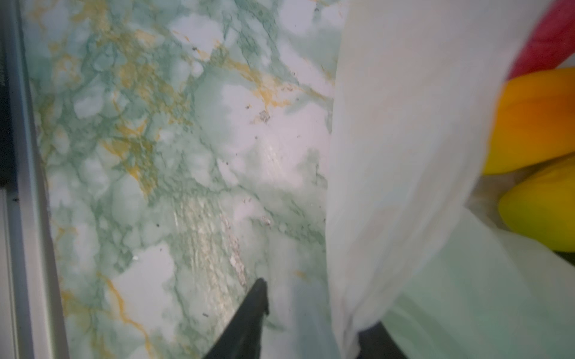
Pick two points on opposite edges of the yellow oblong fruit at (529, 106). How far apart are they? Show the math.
Actual span ≈ 5.6 cm
Edges: (529, 74), (529, 165)
Apparent span = 165 - 74 = 91 px
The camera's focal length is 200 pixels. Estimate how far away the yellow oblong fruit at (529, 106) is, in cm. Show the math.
Depth = focal length * actual span / apparent span = 200 * 5.6 / 91 = 12.3 cm
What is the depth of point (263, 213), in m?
0.14
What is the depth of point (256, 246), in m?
0.13
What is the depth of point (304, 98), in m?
0.16
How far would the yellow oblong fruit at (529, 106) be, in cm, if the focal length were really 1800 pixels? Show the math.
Depth = focal length * actual span / apparent span = 1800 * 5.6 / 91 = 110.8 cm
